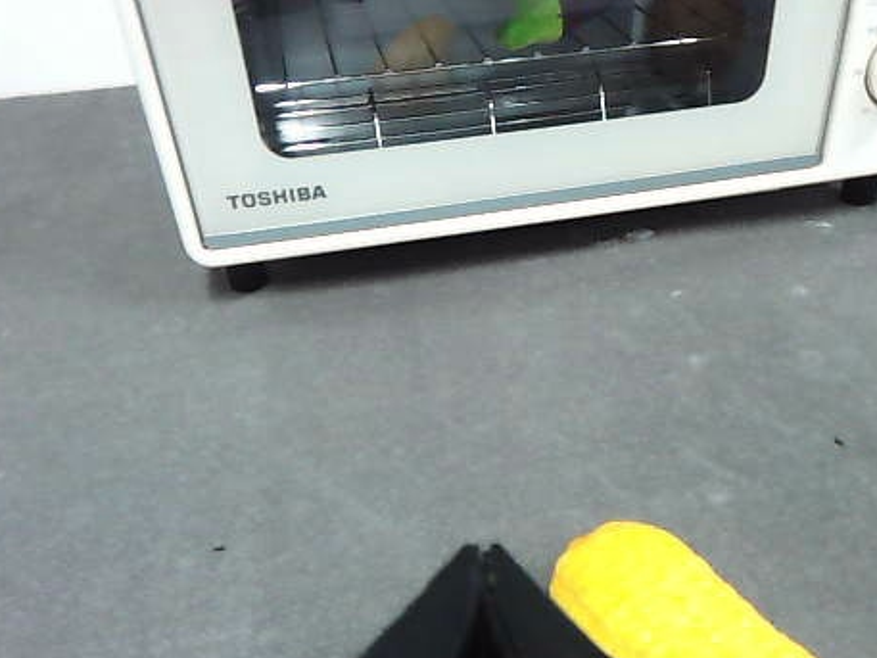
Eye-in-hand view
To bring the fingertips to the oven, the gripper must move 1.8cm to the right, 3.9cm up and 29.5cm forward.
